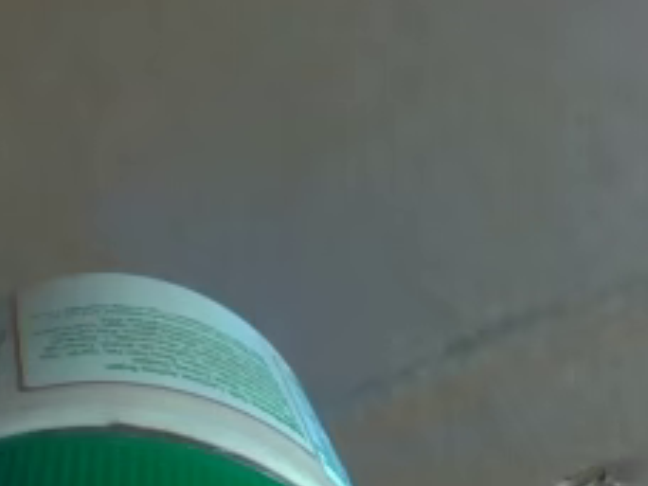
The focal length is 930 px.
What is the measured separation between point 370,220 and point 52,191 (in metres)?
0.092

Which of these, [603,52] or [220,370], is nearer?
[220,370]

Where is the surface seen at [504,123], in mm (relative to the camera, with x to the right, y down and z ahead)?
(44, -30, 259)

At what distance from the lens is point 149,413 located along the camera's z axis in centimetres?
8.2

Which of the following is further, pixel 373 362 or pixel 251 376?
pixel 373 362

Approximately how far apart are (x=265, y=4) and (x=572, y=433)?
0.141 metres

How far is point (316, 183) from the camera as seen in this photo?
26.2 cm

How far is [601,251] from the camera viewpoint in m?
0.257

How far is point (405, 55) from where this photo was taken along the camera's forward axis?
0.855 feet

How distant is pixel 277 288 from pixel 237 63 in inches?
2.49

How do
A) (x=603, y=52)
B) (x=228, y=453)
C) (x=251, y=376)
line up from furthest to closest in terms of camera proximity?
(x=603, y=52) > (x=251, y=376) > (x=228, y=453)

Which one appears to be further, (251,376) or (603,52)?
(603,52)

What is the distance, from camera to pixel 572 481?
0.258 m

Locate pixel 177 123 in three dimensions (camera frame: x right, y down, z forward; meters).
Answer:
(-0.042, -0.034, 0.264)

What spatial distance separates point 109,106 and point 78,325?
0.176m

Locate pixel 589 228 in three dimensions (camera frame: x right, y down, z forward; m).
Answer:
(0.065, -0.003, 0.257)

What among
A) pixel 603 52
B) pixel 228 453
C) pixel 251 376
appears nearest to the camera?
pixel 228 453

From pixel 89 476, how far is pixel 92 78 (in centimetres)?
21.2

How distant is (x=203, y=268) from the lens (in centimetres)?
26.5

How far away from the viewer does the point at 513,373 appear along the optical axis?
259 mm

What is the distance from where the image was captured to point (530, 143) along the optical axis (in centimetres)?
25.8

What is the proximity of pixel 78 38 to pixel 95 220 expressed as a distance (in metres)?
0.053

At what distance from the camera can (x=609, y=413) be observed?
25.7 cm
